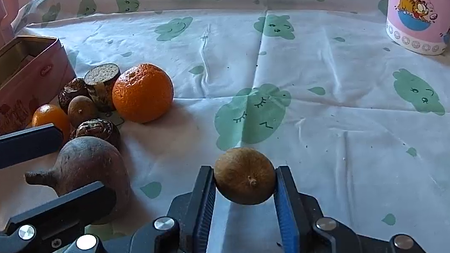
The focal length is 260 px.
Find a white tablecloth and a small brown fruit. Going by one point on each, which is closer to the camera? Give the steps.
White tablecloth: pixel (345, 120), depth ≈ 17.7 cm
Small brown fruit: pixel (245, 175), depth ≈ 10.6 cm
Depths: 10.6 < 17.7
Closer to the camera: small brown fruit
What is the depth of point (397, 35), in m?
0.26
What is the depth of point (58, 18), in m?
0.38
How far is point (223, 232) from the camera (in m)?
0.12
